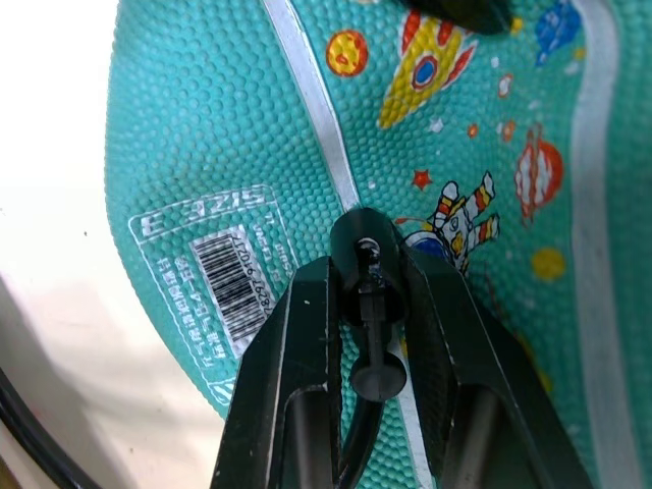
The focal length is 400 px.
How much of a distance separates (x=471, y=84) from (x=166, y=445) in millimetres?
169

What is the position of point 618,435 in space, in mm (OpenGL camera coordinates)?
(47, -31, -63)

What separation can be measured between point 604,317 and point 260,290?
7.0 cm

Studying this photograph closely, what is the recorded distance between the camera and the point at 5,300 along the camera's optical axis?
0.474 feet

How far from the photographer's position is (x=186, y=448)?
0.531ft

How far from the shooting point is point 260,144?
8.8 centimetres

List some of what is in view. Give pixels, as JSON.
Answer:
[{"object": "needle fitting", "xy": [365, 261]}]

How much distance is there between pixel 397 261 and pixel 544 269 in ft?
0.104

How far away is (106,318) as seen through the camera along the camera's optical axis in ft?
0.505

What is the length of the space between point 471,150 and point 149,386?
147mm

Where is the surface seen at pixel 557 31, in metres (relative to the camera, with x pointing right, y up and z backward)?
(0.038, 0.035, -0.065)

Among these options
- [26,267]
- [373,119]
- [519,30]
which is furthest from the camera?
[26,267]

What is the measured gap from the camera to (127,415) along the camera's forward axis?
0.156 metres

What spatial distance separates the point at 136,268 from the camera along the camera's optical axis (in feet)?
0.308

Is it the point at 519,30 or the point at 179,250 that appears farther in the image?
the point at 179,250

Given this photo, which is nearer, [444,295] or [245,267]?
[444,295]

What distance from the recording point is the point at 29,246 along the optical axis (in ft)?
0.481

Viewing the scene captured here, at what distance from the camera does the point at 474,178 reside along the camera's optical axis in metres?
0.090
